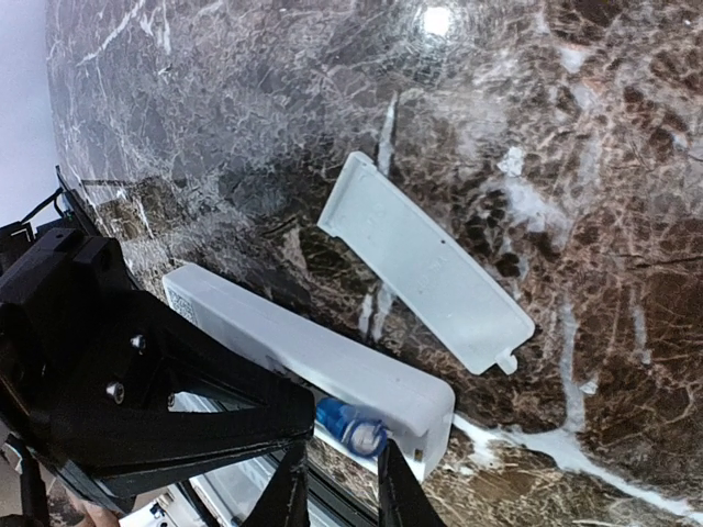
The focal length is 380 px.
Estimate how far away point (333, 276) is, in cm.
11.8
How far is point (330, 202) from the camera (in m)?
0.102
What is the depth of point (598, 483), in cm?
7.5
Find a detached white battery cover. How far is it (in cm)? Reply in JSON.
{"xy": [441, 282], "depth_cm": 9.0}
